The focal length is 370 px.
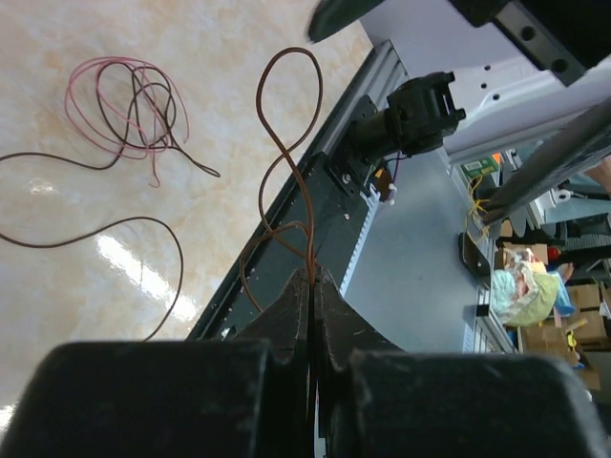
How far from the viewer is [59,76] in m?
0.267

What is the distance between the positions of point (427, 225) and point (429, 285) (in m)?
0.114

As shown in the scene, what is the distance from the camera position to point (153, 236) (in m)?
0.297

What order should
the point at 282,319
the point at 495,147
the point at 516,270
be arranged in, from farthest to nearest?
1. the point at 516,270
2. the point at 495,147
3. the point at 282,319

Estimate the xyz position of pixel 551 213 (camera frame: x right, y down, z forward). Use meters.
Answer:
(0.907, -0.062, 1.391)

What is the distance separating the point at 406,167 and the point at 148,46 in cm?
46.9

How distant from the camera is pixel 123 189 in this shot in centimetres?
28.6

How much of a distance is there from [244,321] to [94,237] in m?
0.146

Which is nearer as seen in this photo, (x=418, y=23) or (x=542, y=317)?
(x=418, y=23)

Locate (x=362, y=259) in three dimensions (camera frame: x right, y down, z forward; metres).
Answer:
(0.070, 0.040, 0.505)

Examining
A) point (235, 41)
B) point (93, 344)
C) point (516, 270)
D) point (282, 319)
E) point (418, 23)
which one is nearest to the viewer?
point (93, 344)

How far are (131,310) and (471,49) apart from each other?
72.3 cm

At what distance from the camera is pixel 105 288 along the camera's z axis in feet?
0.860

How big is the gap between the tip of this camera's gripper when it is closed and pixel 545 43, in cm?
14.2

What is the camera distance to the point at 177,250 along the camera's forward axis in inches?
12.19

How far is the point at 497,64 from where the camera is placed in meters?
0.428

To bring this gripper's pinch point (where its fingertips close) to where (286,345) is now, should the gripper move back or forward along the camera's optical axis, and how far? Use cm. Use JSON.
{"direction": "back", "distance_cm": 7.4}

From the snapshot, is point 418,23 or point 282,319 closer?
point 282,319

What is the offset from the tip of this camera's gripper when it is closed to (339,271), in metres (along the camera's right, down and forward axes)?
(0.035, 0.032, 0.311)

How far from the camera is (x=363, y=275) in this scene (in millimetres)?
499

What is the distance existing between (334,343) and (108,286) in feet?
0.792

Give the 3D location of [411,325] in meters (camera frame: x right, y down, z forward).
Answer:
(0.155, 0.147, 0.568)

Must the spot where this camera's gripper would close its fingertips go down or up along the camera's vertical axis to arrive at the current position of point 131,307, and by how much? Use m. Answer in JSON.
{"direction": "down", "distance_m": 0.038}

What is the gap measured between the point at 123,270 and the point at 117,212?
44mm

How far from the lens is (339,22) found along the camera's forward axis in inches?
5.47

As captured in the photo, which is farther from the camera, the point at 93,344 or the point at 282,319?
the point at 282,319

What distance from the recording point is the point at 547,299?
8.910 ft
